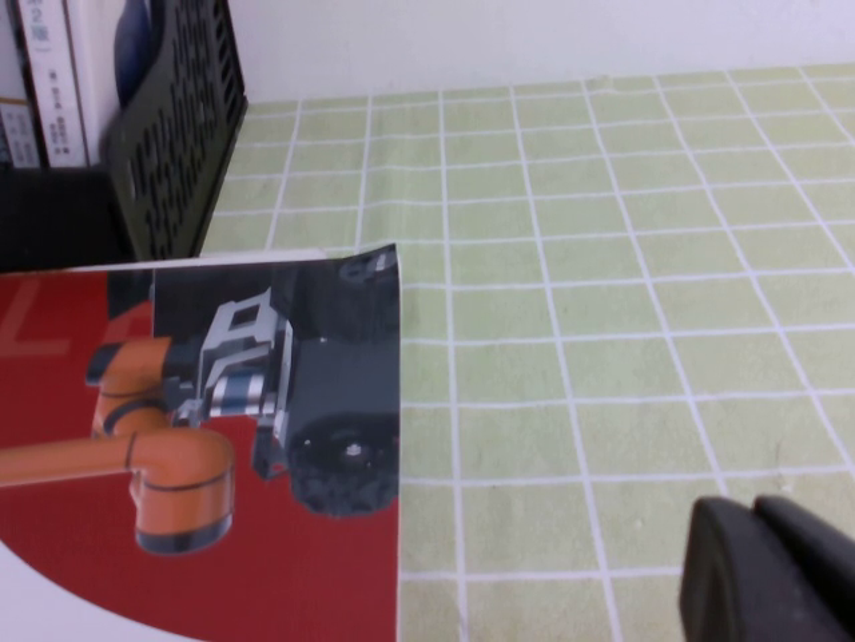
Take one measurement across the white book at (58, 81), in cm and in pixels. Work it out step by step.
True size ≈ 1.5 cm
Endpoints: (33, 86), (75, 78)
Size in pixels = √((75 − 33)² + (86 − 78)²) = 43 px
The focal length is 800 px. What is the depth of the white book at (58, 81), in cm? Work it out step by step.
Depth = focal length × true size / size in pixels = 800 × 1.5 / 43 = 27.9 cm
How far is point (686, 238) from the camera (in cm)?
41.3
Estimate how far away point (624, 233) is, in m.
0.417
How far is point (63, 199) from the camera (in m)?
0.303
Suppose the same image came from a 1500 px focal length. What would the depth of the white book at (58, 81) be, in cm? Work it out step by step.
Depth = focal length × true size / size in pixels = 1500 × 1.5 / 43 = 52.3 cm
